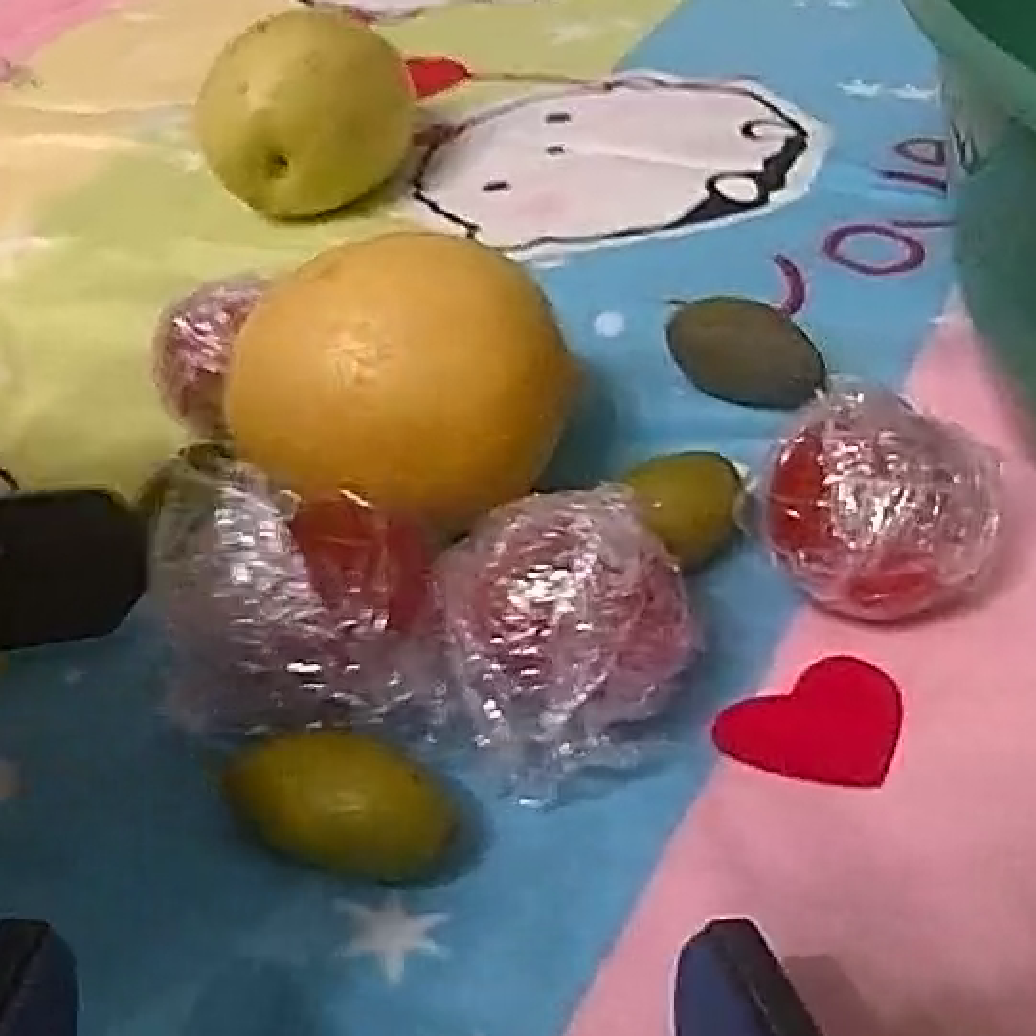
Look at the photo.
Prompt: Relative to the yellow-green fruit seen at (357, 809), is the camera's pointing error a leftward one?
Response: no

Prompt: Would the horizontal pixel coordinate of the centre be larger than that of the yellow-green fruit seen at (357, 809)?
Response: yes

